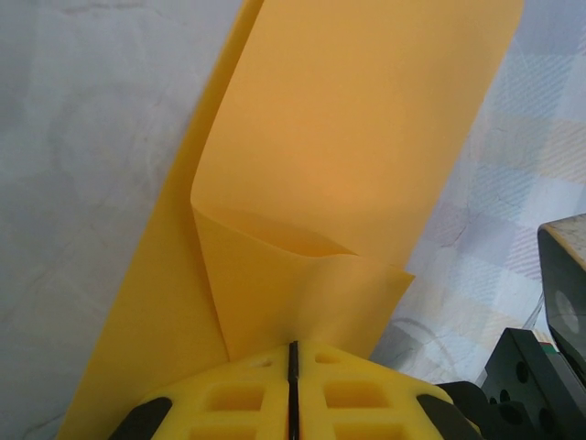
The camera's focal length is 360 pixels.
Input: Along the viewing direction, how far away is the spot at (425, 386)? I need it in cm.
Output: 6.5
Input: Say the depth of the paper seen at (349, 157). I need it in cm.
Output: 8.3
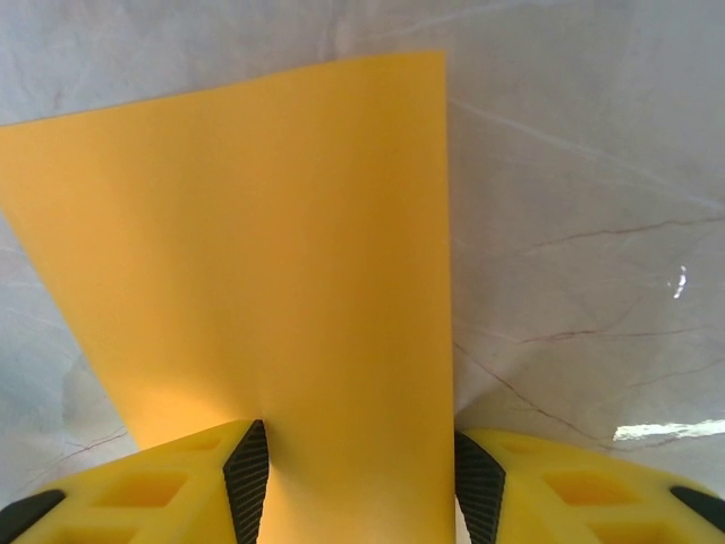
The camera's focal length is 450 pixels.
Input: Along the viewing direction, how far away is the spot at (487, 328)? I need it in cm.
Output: 7.4
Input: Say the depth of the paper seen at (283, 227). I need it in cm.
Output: 7.3
